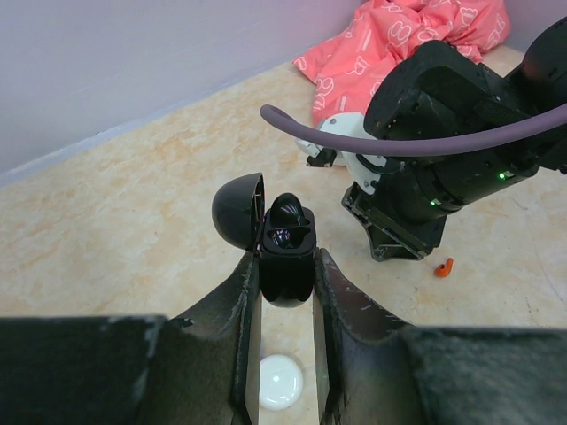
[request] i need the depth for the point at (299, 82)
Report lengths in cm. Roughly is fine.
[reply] 67
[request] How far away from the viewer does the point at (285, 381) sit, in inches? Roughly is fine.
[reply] 13
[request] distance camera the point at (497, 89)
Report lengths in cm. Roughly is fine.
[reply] 22
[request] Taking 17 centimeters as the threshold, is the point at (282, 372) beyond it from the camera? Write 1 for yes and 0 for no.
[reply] 1
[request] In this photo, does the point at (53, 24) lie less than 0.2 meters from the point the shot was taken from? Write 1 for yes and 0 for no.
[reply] 0
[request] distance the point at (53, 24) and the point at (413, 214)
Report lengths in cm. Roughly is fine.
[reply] 54
